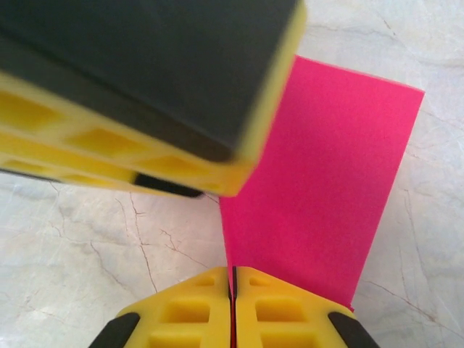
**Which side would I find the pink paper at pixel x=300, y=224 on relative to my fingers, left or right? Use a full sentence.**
Horizontally, the pink paper is offset from the gripper to the right.

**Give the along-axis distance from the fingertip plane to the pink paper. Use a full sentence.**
Along where the gripper points, the separation between its tips and the pink paper is 3.8 cm.

